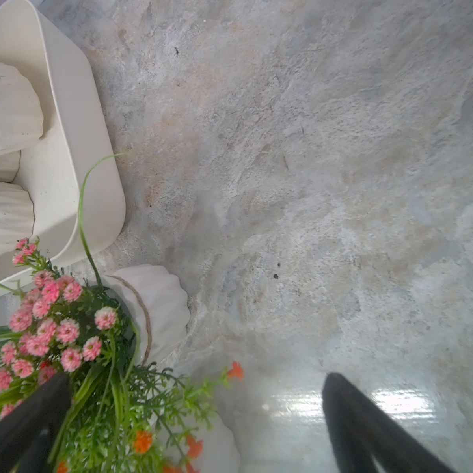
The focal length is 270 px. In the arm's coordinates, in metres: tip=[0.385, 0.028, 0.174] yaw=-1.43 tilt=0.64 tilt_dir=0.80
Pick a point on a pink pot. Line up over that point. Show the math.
Pink pot: pixel (162, 302)
Spot straight below the gripper: (277, 300)
Gap right in the picture ~ -0.095 m
Gap up in the picture ~ -0.002 m
Picture right, in the arm's axes = (cos(yaw), sin(yaw)) = (cos(-1.43), sin(-1.43)) = (0.140, -0.990)
Picture up, in the arm's axes = (-sin(yaw), cos(yaw)) = (0.990, 0.140)
Move = gap right * picture right + gap up * picture up = -0.095 * (0.140, -0.990) + (-0.002) * (0.990, 0.140) = (-0.015, 0.094) m
Target = tip + move = (0.385, 0.028) + (-0.015, 0.094) = (0.370, 0.122) m
Length of the move = sqrt((-0.015)**2 + 0.094**2) = 0.095 m
Lined up already (within 0.02 m)? 0.095 >= 0.02, so no
